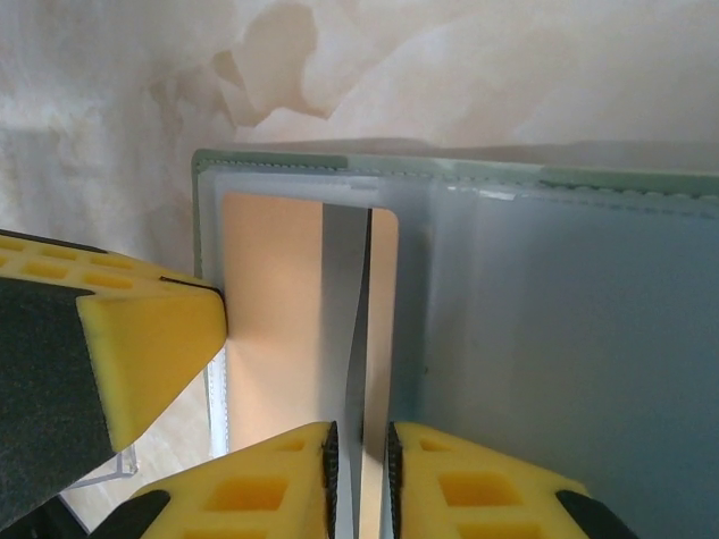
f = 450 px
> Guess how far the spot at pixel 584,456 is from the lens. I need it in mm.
Close to 76 millimetres.
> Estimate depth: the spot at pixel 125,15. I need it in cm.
It's about 14.8 centimetres away.
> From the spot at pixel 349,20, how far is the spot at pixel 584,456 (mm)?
My estimate is 96 millimetres.
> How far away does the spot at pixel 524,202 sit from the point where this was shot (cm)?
The spot at pixel 524,202 sits about 7.6 centimetres away.
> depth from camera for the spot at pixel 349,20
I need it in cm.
About 9.4 centimetres from the camera.
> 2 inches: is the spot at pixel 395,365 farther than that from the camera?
Yes.
